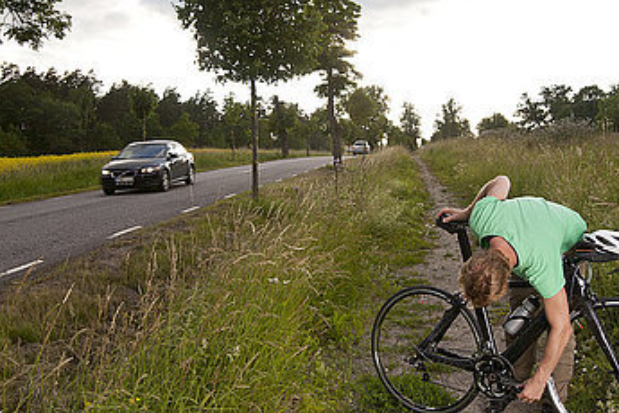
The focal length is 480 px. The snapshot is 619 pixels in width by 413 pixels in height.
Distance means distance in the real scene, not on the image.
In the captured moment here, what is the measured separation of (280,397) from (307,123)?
3057 inches

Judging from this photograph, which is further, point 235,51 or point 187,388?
point 235,51

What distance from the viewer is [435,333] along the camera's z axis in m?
3.68

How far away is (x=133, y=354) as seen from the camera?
2663 mm

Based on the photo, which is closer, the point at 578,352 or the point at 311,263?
the point at 578,352

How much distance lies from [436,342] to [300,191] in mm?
5836

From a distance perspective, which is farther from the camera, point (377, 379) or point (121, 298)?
point (121, 298)

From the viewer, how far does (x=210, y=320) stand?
10.3 ft

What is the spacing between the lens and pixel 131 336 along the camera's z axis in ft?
10.8

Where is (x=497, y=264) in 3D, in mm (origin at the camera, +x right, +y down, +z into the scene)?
(1053, 316, 2650)

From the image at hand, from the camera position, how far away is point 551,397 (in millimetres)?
3118

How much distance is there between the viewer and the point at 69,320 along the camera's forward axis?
4102 mm

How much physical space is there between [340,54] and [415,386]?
23372 mm

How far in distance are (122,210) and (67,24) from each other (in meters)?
7.24

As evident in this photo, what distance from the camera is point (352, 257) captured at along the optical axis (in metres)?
6.28

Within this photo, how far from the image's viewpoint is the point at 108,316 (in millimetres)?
4187

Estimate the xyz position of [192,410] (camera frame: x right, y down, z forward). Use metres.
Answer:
(-0.57, 1.00, 2.55)

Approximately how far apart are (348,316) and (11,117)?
3632 inches

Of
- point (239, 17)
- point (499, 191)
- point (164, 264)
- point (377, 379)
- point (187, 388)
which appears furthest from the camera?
point (239, 17)

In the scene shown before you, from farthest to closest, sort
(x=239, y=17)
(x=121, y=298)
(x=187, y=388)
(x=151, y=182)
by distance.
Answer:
(x=151, y=182) > (x=239, y=17) > (x=121, y=298) > (x=187, y=388)

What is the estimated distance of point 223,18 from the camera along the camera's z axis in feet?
32.5

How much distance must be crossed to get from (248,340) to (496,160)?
39.8 feet

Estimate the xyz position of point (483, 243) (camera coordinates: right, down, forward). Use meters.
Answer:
(1.04, 0.21, 2.82)
